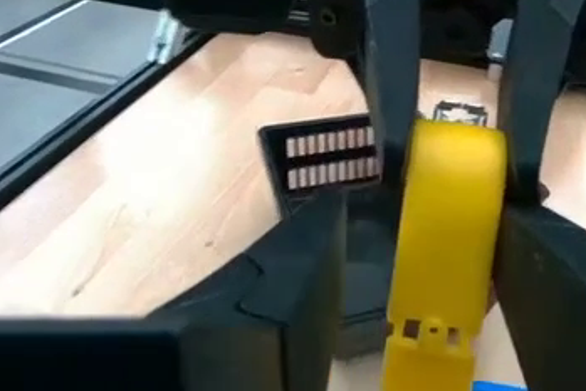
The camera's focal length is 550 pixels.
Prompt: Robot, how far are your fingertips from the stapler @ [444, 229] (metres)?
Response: 0.013 metres

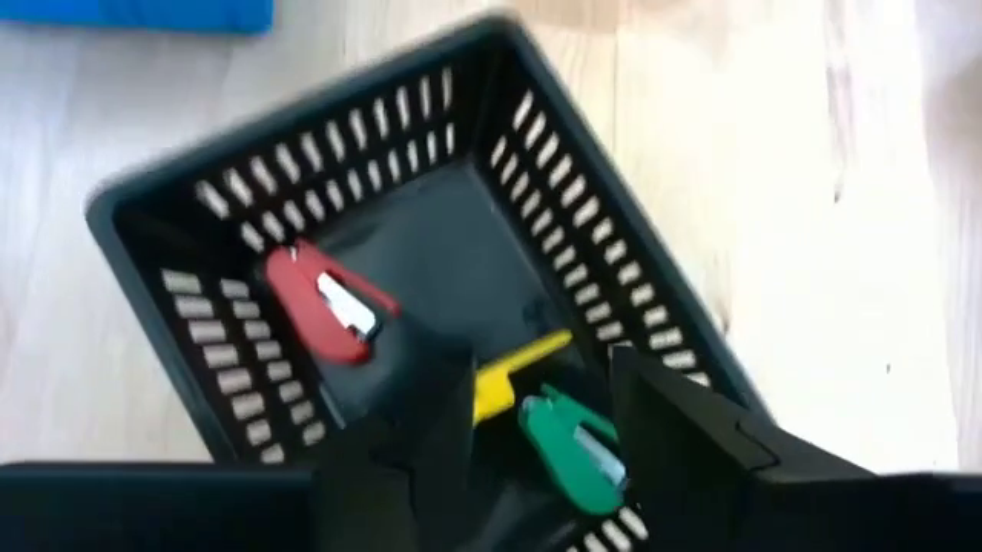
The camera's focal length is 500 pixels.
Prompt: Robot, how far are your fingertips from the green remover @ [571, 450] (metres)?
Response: 0.062 metres

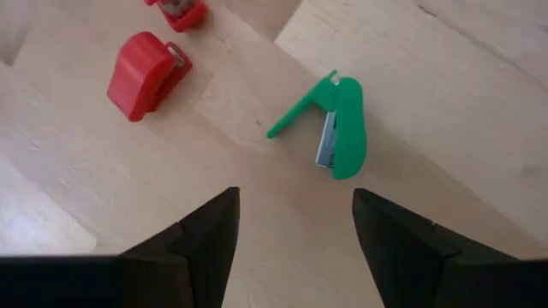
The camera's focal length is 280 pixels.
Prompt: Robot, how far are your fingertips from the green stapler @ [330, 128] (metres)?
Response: 0.031 metres

